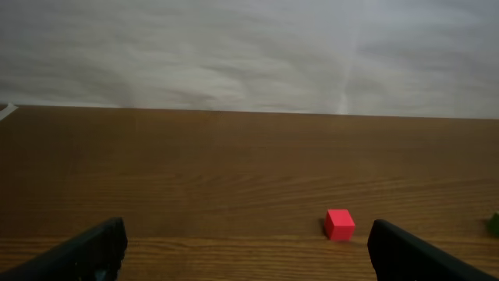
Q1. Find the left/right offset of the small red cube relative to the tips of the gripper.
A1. right by 4.0 in

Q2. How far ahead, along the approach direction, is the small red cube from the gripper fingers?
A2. 6.2 in

